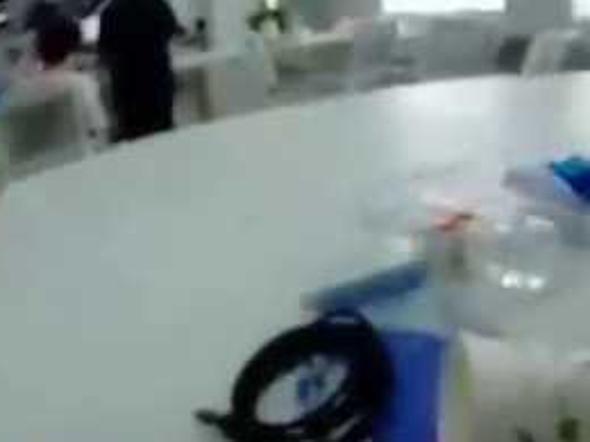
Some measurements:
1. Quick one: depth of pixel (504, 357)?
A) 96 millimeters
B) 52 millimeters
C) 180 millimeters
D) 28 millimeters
C
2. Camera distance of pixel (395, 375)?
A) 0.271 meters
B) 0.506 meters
A
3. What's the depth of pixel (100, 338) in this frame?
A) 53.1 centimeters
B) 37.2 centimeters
B
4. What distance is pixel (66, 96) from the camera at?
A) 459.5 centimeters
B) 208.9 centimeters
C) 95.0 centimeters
B
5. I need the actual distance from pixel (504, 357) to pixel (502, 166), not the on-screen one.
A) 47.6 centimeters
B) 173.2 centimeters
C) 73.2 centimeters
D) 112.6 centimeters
A
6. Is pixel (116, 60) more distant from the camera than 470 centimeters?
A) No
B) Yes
A
